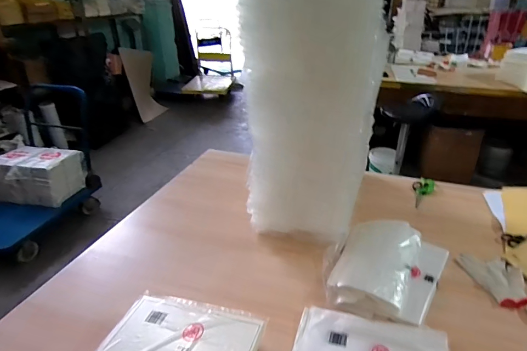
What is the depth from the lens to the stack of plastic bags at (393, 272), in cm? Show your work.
Opposite edges: (324, 264), (445, 264)
True size parallel to the image plane ≈ 30.3 cm
Size in the image = 445 − 324 = 121 px
Focal length ≈ 350 px
Depth = focal length × true size / size in the image = 350 × 30.3 / 121 = 87.6 cm
